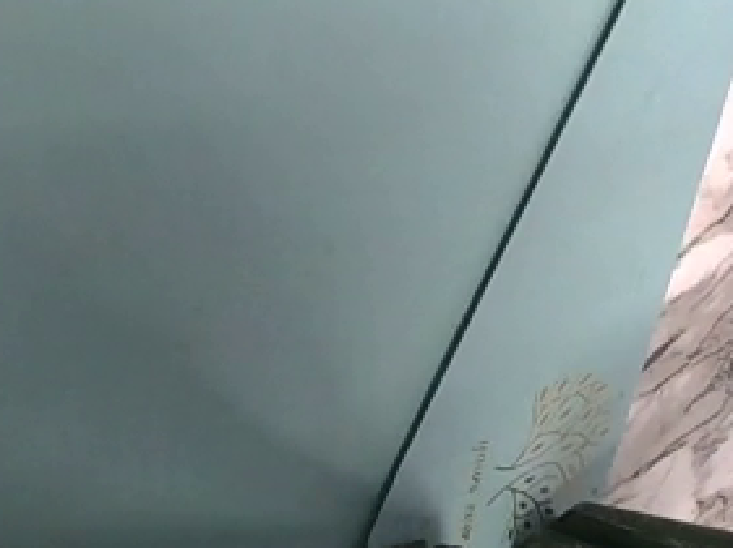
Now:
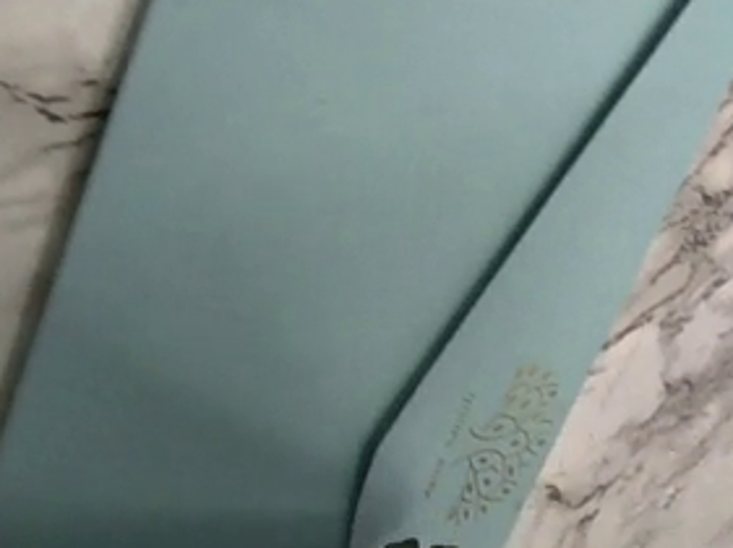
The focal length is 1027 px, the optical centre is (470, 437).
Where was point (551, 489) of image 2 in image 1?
out of view
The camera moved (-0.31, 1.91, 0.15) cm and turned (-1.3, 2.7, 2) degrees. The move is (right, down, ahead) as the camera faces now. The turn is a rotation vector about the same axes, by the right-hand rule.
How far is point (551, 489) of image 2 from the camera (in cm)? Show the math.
Same point in image 1: out of view, so can't triangulate
Depth ≈ 20.6 cm
